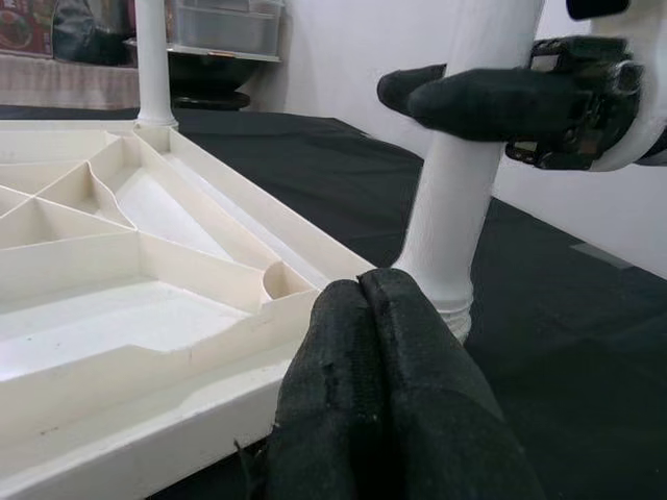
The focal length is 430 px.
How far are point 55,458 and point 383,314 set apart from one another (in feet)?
0.428

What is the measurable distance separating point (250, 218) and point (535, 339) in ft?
0.792

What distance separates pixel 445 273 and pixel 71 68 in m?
1.370

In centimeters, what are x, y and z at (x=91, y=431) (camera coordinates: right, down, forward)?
(-8.9, 6.5, 14.8)

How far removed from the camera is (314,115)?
102.8cm

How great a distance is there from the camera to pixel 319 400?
0.204 feet

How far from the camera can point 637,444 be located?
0.763 feet

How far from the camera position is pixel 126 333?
0.233 meters

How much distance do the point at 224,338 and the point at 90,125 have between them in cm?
43.9

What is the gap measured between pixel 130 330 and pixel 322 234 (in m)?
0.128

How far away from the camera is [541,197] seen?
1.956ft

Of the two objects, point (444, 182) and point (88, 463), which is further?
point (444, 182)

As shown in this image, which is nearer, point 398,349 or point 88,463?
point 398,349

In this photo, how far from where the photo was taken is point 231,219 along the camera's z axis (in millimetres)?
314

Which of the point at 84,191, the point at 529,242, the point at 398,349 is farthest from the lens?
the point at 529,242

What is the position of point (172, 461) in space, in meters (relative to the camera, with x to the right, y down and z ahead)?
(-0.064, 0.080, 0.156)

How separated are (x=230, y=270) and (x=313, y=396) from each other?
0.203 meters

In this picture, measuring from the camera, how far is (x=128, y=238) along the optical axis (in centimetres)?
27.4

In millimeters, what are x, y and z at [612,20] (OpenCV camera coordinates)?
(127, -107, 201)

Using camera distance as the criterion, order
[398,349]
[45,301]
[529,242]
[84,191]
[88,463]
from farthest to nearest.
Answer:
[529,242] > [84,191] > [45,301] > [88,463] > [398,349]

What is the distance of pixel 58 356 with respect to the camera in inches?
8.33

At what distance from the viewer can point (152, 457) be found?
0.151 meters

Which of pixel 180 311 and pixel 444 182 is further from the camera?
pixel 180 311
